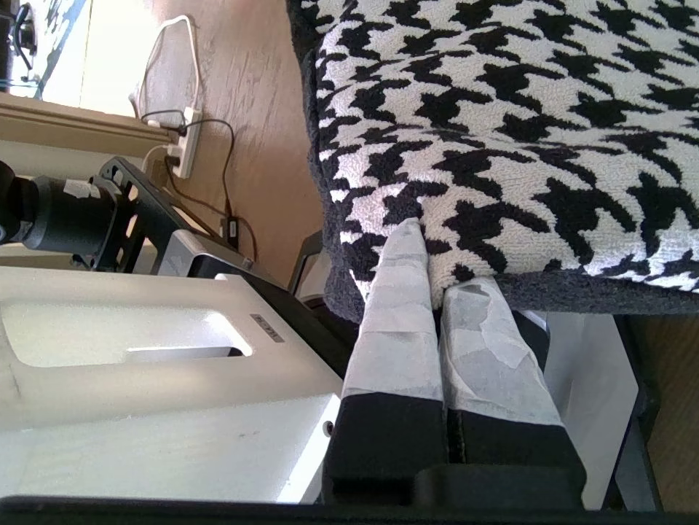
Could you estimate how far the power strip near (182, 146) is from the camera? 1.51 m
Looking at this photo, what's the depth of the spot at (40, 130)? 1.37 m
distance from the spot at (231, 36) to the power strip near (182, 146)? 0.37 m
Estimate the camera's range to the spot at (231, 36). 1.34 m
